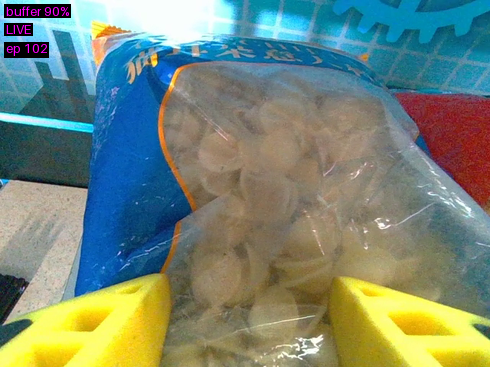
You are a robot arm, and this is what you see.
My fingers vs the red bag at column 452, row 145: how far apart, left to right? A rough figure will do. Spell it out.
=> Right by eleven centimetres.
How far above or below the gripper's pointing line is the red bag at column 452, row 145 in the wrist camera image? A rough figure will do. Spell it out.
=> Up by two centimetres.
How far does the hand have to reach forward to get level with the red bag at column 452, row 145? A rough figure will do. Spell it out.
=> Nine centimetres.
